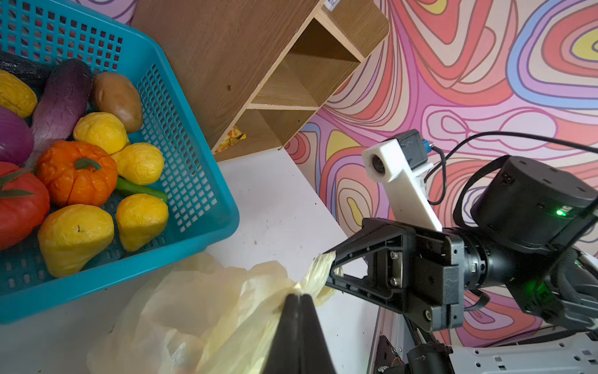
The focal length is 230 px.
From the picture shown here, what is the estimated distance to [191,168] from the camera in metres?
0.335

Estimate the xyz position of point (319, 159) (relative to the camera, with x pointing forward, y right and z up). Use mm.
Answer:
(756, 68, 86)

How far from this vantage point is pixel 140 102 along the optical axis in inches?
14.21

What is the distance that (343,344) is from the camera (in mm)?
460

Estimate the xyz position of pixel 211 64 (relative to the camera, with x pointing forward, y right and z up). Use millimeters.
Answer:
(347, -134, 177)

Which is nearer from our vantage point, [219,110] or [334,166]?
[219,110]

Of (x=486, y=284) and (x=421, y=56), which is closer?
(x=486, y=284)

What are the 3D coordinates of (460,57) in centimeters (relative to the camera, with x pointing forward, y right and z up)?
(53.5, 37.9, 28.6)

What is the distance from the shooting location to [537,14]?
0.464 metres

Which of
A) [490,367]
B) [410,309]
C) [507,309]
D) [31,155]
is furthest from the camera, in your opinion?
[507,309]

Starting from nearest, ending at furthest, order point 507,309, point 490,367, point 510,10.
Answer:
point 490,367 < point 510,10 < point 507,309

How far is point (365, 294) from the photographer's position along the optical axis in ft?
0.654

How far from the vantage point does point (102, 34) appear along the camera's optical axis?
0.336m

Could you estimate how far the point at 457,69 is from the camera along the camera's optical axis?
1.781 ft

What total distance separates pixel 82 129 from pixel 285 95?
0.332m

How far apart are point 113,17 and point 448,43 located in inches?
27.25

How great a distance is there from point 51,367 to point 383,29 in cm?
69.6

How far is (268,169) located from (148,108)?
0.965 feet

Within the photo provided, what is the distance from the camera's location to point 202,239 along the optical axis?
25.2cm

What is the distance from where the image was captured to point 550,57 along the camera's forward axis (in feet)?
1.546

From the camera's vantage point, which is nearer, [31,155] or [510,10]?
[31,155]

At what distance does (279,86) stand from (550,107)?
58.0 centimetres

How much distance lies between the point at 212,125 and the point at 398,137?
0.958 feet
